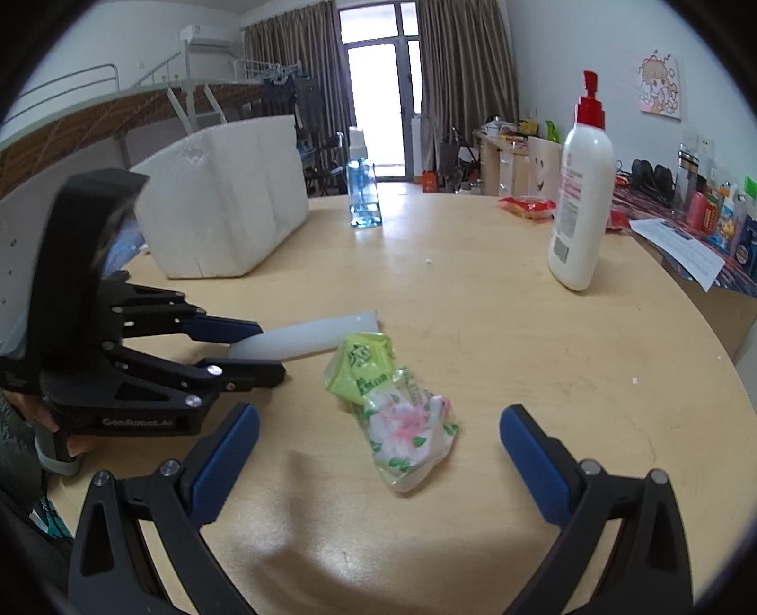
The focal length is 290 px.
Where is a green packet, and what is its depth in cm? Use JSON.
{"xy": [361, 366], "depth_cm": 12.8}
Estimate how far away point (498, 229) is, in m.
0.325
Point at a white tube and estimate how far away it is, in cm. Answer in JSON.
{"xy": [319, 336], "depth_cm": 18.8}
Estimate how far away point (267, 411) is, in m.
0.154
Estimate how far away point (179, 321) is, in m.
0.157
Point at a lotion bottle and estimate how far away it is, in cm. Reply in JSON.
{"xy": [587, 184], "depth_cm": 15.9}
